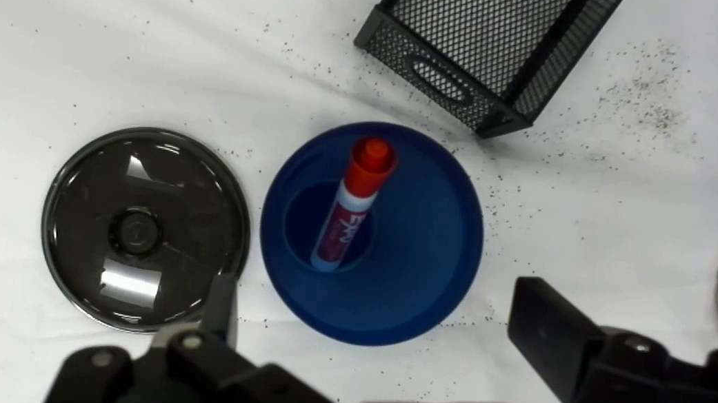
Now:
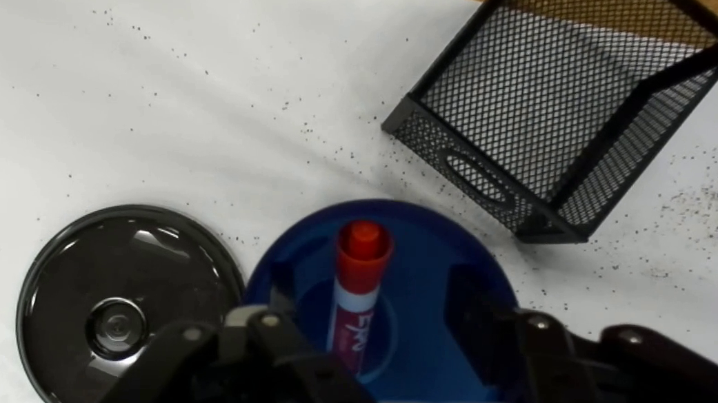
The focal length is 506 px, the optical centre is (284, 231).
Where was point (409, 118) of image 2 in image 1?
[378, 31]
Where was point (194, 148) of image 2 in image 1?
[187, 72]
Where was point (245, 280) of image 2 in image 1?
[243, 189]
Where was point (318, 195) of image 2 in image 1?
[302, 108]
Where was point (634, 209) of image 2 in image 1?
[575, 102]
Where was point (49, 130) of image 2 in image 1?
[50, 63]
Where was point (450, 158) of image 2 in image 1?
[416, 64]
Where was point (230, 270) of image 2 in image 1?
[230, 181]
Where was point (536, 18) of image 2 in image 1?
out of view
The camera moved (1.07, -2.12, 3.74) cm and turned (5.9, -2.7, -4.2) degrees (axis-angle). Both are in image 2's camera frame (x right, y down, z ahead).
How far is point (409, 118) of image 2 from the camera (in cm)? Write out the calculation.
In image 1: (378, 31)
Lens distortion: small
Without the rotation = (378, 31) rotated by (-5.9, 2.7, 4.2) degrees = (412, 95)
Shift in y = 95 - 118 = -23 px
Pixels from centre = 95 - 231 = -136 px
Depth = (focal length * move down - pixels from centre * move ahead) / shift = (506 * (-2.12) - (-136) * 3.74) / (-23) = (-1072.72 - (-508.64)) / (-23) = -564.08 / (-23) = 24.5 cm
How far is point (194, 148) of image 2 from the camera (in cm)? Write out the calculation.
In image 1: (187, 72)
Lens distortion: small
Without the rotation = (187, 72) rotated by (-5.9, 2.7, 4.2) degrees = (223, 123)
Shift in x = 223 - 194 = 29 px
Pixels from centre = 223 - 284 = -61 px
Depth = (focal length * move right - pixels from centre * move ahead) / shift = (506 * 1.07 - (-61) * 3.74) / 29 = (541.42 - (-228.14)) / 29 = 769.56 / 29 = 26.5 cm
